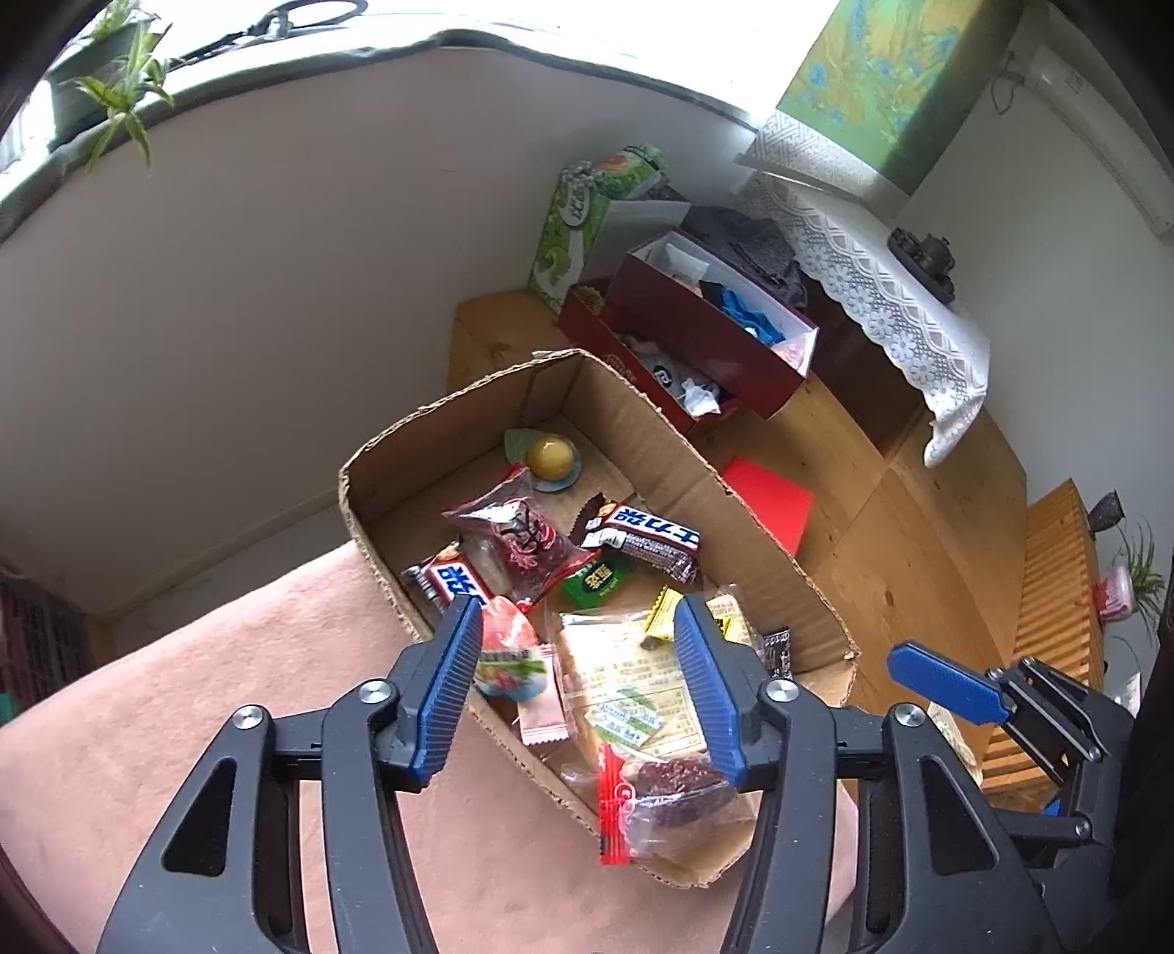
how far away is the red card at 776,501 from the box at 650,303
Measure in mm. Roughly 342 mm
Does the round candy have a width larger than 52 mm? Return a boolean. False
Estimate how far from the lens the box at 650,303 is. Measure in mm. Roughly 609 mm
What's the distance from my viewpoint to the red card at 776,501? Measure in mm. Roughly 620 mm
